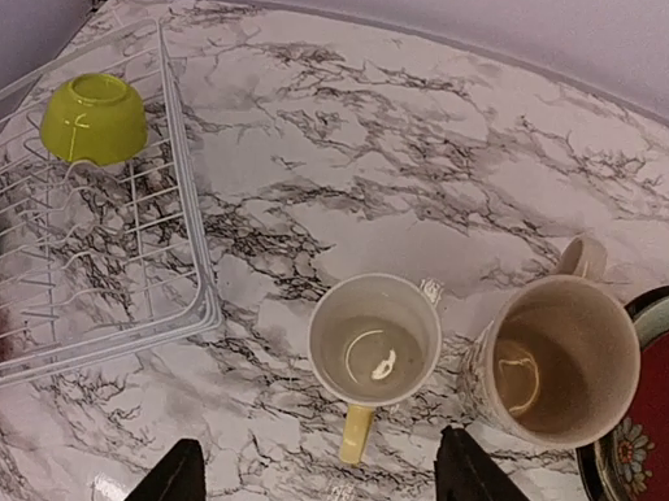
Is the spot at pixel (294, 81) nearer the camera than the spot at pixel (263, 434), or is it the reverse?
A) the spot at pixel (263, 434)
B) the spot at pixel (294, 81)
A
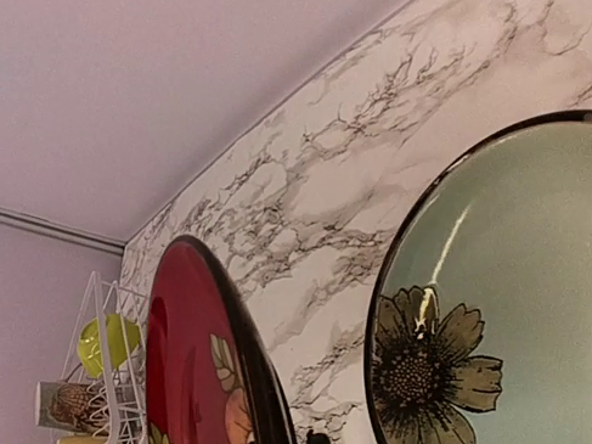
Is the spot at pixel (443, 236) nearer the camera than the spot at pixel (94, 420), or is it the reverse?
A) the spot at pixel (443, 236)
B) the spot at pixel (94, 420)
A
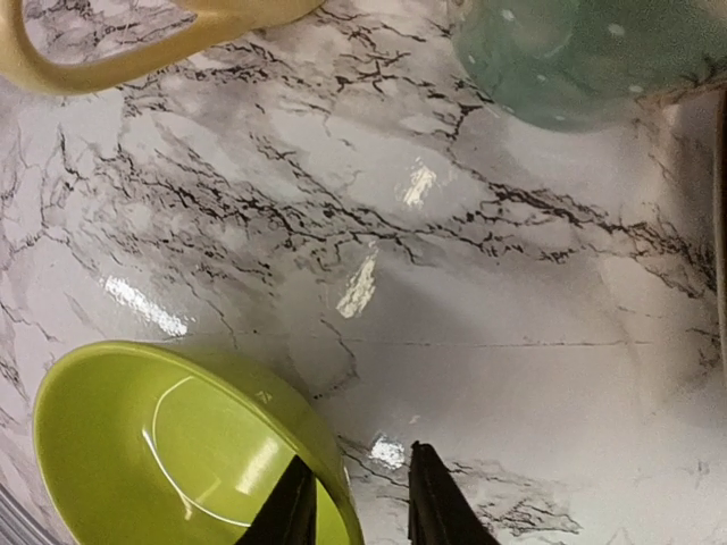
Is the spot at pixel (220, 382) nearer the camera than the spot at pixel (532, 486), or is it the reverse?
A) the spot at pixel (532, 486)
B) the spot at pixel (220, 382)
B
